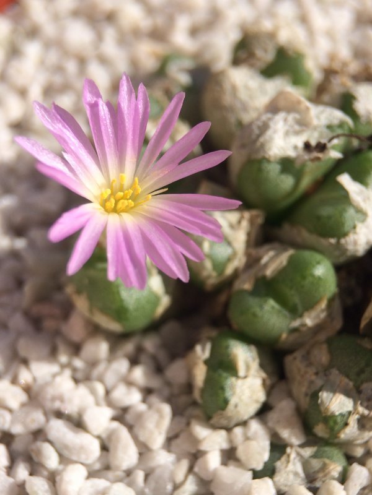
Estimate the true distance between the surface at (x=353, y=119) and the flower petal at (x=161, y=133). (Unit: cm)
approx. 2.6 cm
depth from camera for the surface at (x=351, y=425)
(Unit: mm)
approx. 97 mm
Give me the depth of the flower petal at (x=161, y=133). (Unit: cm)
approx. 9.5 cm
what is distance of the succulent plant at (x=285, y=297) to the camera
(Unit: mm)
approx. 100 mm
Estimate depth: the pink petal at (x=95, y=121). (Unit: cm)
approx. 9.2 cm
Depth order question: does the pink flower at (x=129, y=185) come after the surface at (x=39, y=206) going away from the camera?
nope
